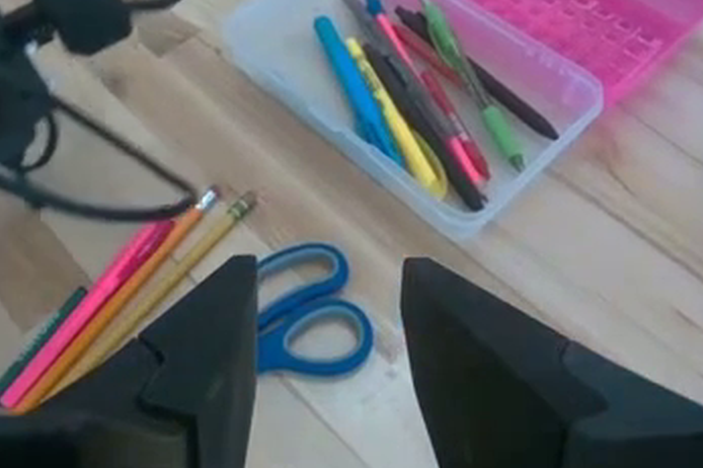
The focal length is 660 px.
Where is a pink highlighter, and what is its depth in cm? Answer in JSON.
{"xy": [142, 244], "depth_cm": 37.7}
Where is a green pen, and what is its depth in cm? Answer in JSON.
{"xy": [440, 31], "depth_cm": 43.2}
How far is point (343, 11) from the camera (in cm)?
48.0
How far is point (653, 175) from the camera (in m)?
0.392
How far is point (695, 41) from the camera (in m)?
0.449
